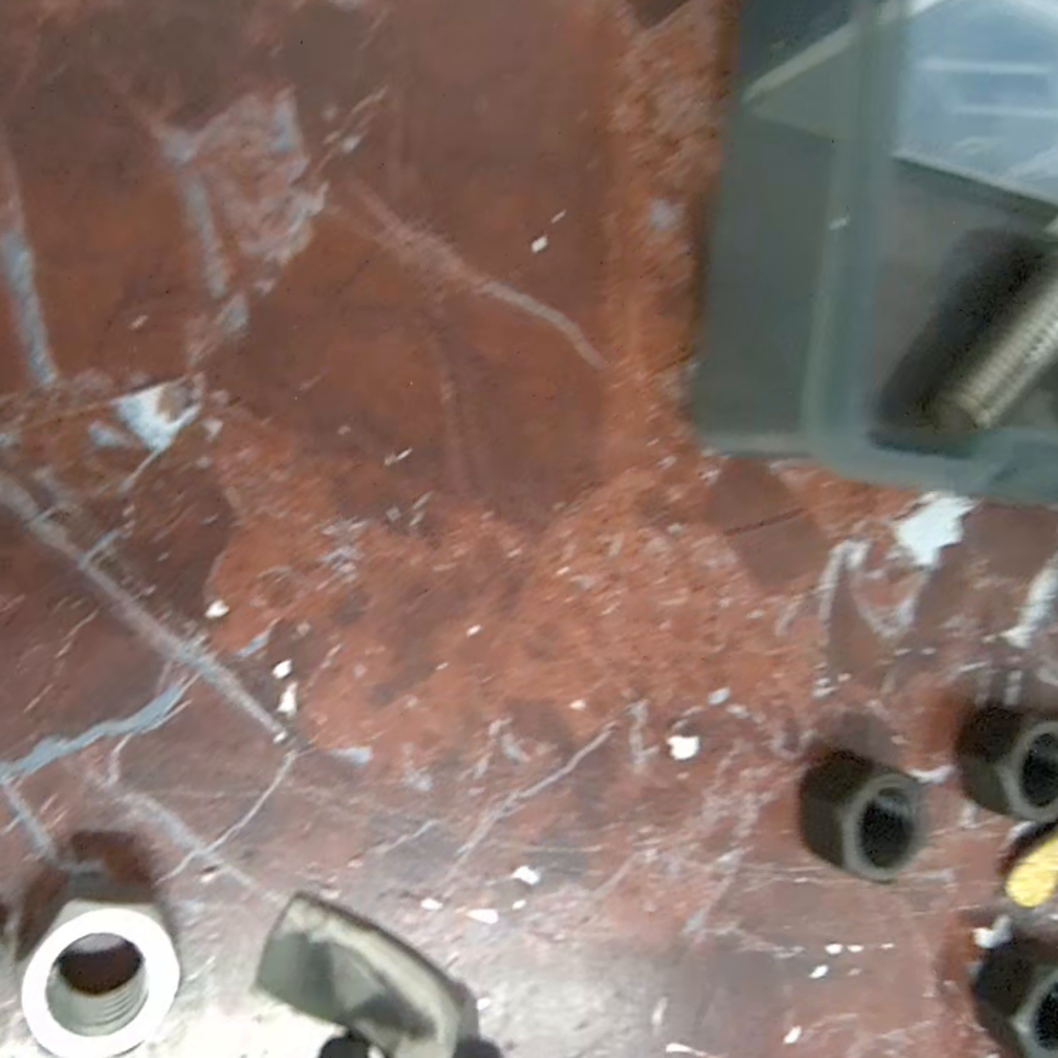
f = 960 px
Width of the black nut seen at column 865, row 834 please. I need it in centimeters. 2.8 cm
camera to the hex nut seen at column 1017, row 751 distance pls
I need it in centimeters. 21.8 cm
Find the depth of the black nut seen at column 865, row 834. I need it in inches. 8.5 in
